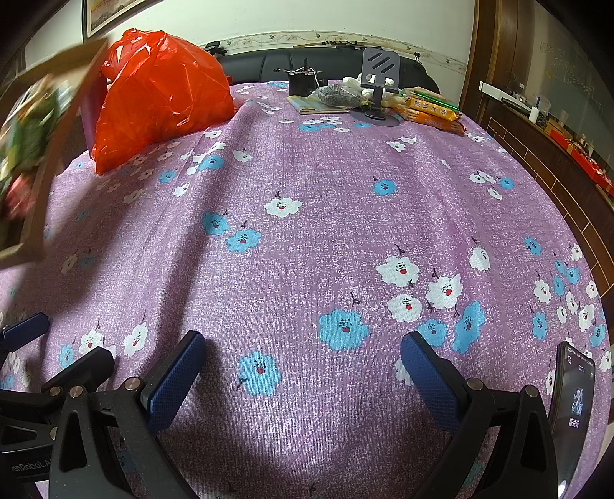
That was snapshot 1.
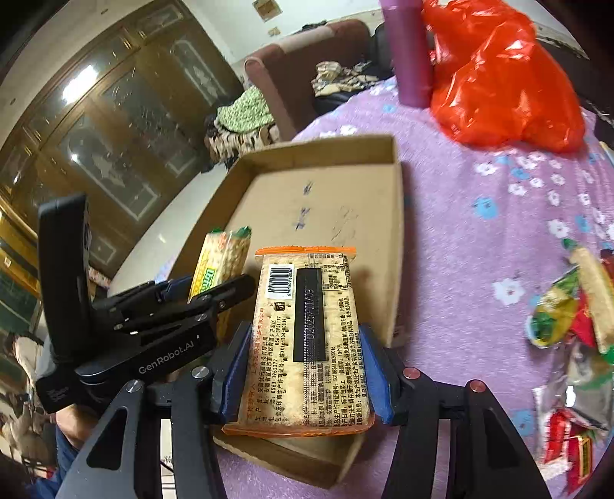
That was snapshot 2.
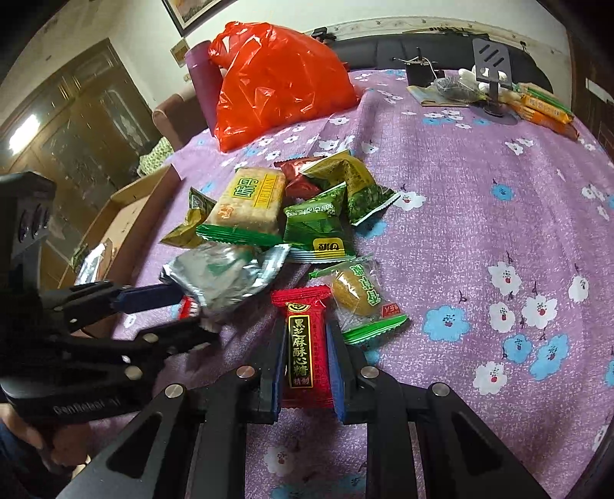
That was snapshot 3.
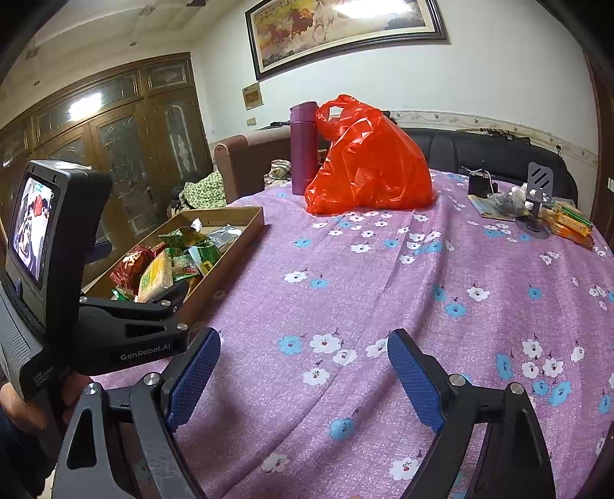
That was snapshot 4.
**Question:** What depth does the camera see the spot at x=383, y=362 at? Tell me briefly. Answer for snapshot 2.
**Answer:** Its depth is about 0.083 metres.

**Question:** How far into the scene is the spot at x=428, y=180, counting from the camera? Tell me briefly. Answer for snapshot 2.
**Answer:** About 0.205 metres.

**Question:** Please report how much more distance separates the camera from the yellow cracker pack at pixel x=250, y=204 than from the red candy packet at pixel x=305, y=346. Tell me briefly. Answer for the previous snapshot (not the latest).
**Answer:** Just about 0.053 metres.

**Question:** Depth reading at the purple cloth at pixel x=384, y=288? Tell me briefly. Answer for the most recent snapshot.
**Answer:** Roughly 0.242 metres from the viewpoint.

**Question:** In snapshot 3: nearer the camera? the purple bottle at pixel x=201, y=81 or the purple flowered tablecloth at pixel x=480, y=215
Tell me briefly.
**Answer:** Looks like the purple flowered tablecloth.

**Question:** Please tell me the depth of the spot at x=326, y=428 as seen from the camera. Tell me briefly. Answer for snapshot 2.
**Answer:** Roughly 0.078 metres from the viewpoint.

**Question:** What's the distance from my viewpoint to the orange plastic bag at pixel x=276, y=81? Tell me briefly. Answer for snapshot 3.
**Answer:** I'd say 0.268 metres.

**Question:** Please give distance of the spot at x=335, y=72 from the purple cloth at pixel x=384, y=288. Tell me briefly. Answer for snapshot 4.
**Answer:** About 2.036 metres apart.

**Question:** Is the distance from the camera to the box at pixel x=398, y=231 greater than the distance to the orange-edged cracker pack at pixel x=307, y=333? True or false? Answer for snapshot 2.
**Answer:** true

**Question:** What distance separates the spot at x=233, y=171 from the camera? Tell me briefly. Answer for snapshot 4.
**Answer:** About 1.364 metres from the camera.

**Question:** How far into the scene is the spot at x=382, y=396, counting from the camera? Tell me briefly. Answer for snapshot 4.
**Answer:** Its depth is about 0.145 metres.

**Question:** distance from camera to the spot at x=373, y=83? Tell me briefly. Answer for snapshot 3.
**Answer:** Depth: 0.365 metres.

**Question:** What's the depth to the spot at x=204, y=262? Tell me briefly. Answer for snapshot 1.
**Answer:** The camera is 0.142 metres from the spot at x=204, y=262.

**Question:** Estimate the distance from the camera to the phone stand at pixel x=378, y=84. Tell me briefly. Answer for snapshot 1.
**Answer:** 0.265 metres or so.

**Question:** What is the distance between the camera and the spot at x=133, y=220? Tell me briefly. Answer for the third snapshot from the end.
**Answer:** About 2.376 metres from the camera.

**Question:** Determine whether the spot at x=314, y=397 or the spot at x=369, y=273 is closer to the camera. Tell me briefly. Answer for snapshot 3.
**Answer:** The spot at x=314, y=397, by the look of it.

